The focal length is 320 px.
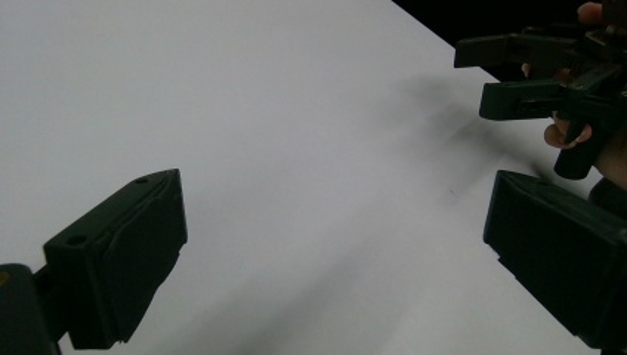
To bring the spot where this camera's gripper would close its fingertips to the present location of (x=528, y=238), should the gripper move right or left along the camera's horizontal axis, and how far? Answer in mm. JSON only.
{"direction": "right", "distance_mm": 43}

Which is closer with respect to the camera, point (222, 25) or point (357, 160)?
point (357, 160)

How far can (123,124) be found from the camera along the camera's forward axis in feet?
0.54

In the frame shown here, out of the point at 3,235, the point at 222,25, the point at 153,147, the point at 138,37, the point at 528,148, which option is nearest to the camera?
the point at 3,235

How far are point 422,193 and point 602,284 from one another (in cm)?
15.8

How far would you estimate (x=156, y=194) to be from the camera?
77 millimetres

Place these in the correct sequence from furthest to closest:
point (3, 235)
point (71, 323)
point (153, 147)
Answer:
point (153, 147), point (3, 235), point (71, 323)

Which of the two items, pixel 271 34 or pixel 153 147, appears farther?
pixel 271 34

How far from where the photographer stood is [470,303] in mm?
175

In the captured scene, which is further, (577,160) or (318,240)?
(577,160)

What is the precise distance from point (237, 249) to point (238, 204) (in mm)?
24

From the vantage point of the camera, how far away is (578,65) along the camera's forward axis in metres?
0.23

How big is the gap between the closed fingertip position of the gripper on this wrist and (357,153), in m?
0.11

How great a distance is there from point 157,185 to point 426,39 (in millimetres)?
436

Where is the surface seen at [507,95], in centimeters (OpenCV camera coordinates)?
(11.7, -5.0, 19.3)

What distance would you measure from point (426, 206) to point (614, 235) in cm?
15.2

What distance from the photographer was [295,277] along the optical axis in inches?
5.77

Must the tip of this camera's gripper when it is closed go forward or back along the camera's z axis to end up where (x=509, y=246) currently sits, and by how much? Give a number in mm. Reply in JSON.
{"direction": "back", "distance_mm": 27}

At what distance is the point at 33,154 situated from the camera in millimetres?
136

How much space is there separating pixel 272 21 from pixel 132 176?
0.683 ft

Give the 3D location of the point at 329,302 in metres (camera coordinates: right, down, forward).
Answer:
(0.007, 0.056, 0.145)

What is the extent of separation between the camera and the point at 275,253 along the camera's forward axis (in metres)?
0.15

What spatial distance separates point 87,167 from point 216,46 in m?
0.14

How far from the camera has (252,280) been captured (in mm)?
139

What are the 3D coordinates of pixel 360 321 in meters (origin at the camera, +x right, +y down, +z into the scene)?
(0.021, 0.065, 0.145)

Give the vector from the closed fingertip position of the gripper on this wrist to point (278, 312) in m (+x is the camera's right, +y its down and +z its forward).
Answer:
(-0.024, 0.055, 0.023)

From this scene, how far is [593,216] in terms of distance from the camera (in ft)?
0.22
